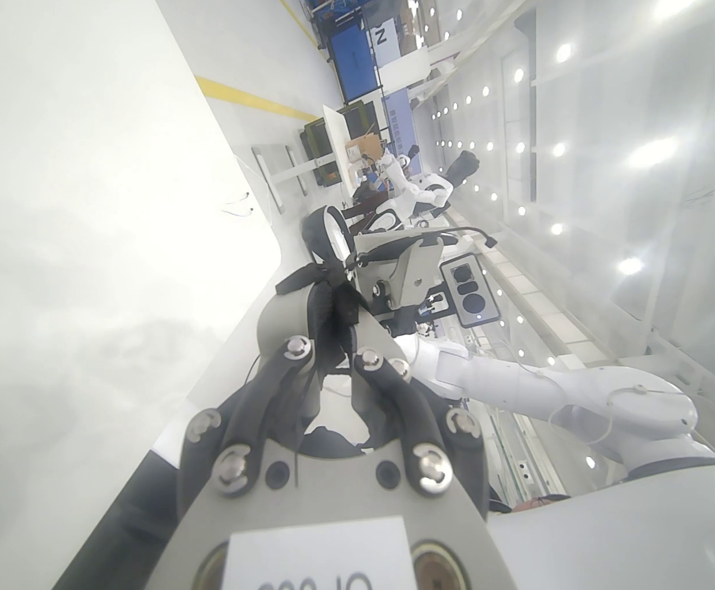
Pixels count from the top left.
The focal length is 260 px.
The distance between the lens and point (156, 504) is 10 in.
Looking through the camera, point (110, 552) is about 8 in away.
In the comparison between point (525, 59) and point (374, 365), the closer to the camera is point (374, 365).
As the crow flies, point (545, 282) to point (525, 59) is 163 in.
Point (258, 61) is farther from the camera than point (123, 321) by 78 in.
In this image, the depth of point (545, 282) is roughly 221 in.
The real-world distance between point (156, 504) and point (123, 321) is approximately 8 in.
